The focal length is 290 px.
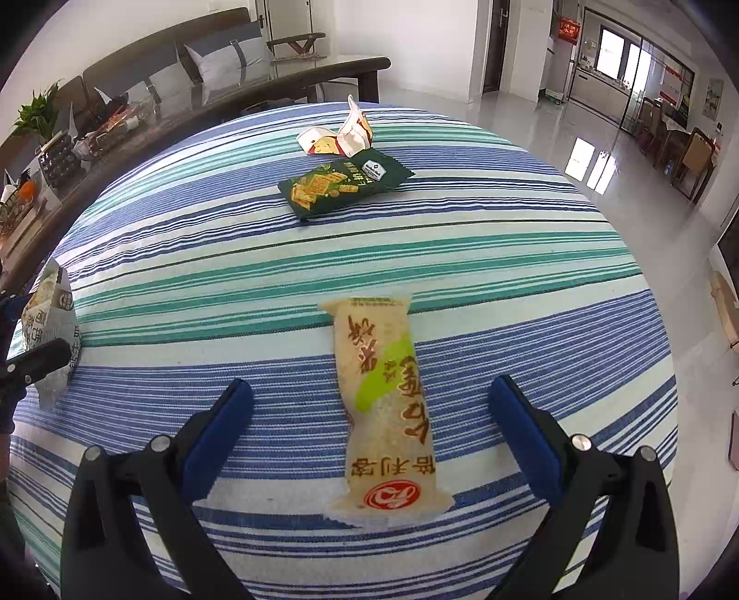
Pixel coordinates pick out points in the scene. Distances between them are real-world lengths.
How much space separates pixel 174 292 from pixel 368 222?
0.13 m

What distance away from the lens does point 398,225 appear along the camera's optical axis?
0.17 metres

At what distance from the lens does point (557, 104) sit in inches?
99.27

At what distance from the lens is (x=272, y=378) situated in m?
0.12

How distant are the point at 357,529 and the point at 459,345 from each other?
90 millimetres

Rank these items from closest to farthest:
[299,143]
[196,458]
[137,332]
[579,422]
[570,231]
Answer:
[196,458] → [579,422] → [137,332] → [570,231] → [299,143]

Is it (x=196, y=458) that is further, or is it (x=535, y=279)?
(x=535, y=279)

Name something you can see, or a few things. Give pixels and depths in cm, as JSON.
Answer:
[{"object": "tablecloth", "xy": [508, 258], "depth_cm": 15.6}, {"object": "dark green cracker packet", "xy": [344, 184], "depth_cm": 17.5}, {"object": "long beige rice-cake wrapper", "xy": [385, 406], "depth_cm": 8.6}]

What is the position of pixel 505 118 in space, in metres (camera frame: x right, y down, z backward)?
(1.105, -1.508, -1.720)

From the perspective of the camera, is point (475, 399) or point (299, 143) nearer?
point (475, 399)

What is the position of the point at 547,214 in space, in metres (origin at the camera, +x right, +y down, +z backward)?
(0.142, -0.073, -0.185)

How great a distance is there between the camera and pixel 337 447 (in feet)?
0.33

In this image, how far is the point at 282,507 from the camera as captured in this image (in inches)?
3.34

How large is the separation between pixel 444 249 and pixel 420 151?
139mm

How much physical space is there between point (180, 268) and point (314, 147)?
16.0 cm

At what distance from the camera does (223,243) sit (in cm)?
16.9

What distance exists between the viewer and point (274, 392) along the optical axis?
0.11 meters

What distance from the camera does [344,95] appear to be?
0.80 m
